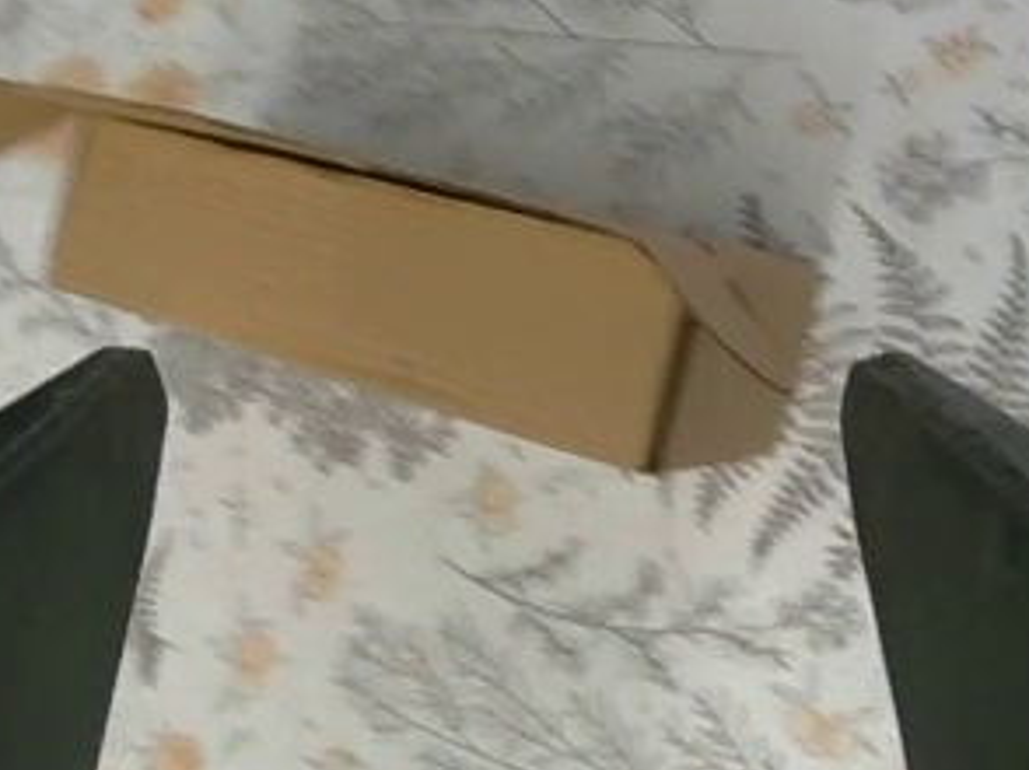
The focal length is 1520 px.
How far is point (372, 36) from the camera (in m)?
0.485
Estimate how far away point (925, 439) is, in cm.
11.9
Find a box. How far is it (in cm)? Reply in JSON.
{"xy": [600, 337], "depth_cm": 33.5}
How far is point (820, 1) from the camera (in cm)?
42.5
